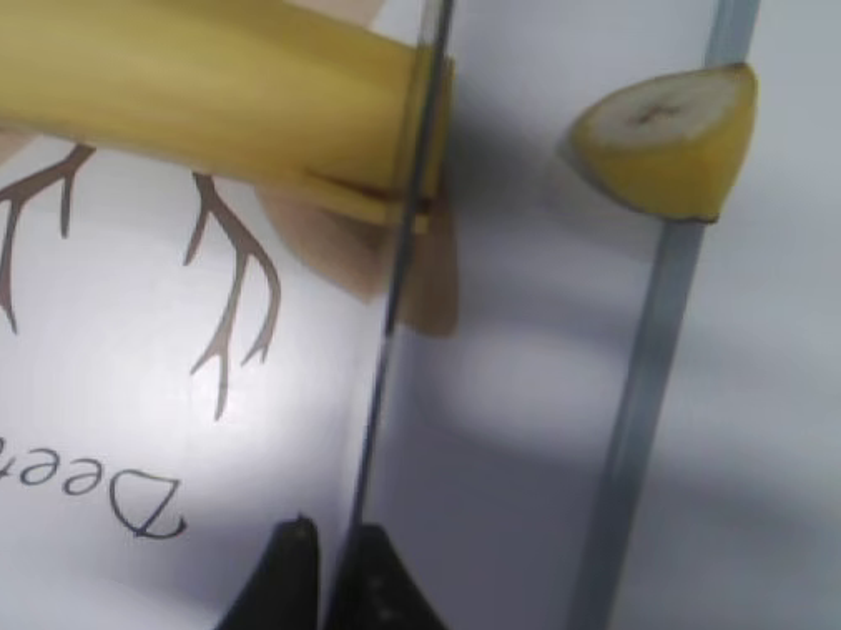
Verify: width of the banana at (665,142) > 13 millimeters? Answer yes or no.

Yes

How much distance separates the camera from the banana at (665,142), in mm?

142 millimeters

